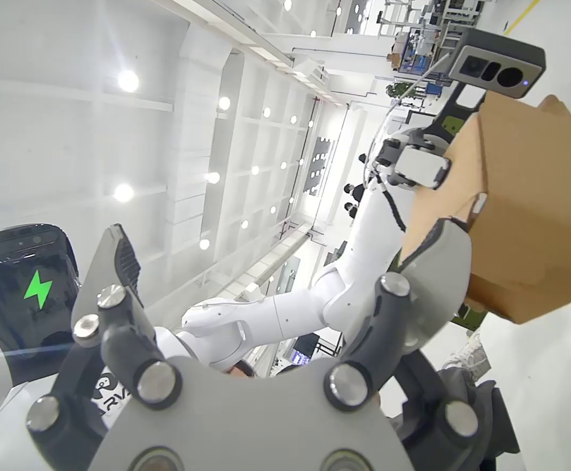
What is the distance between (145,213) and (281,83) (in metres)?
3.351

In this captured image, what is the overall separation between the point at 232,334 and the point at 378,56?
4.142m

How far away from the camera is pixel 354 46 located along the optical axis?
11.124 feet

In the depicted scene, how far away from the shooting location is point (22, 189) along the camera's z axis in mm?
2445

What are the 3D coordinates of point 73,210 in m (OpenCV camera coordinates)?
(-2.671, -0.300, 2.929)

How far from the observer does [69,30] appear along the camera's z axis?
2.151m

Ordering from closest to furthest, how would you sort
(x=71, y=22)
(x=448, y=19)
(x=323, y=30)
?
(x=71, y=22), (x=448, y=19), (x=323, y=30)

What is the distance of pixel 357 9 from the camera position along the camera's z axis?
12.979ft

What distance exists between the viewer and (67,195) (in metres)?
2.819

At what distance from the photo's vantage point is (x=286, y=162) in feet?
18.025

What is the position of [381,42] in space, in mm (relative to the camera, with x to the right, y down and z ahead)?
(1357, -2681, 3209)

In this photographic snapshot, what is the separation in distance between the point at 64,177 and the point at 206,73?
232.9cm

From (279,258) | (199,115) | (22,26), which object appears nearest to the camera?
(22,26)

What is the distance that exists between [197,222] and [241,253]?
1.500m

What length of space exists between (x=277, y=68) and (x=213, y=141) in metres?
1.736

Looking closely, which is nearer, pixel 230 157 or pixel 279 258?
pixel 230 157

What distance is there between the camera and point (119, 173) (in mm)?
3180

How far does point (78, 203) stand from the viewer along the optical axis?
2946 mm

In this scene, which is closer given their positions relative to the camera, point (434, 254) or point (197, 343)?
point (434, 254)

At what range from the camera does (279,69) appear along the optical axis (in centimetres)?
411.0

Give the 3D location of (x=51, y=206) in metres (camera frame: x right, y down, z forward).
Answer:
(-2.800, -0.329, 2.733)

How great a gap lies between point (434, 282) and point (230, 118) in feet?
14.612

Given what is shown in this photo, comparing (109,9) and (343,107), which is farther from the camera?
(343,107)
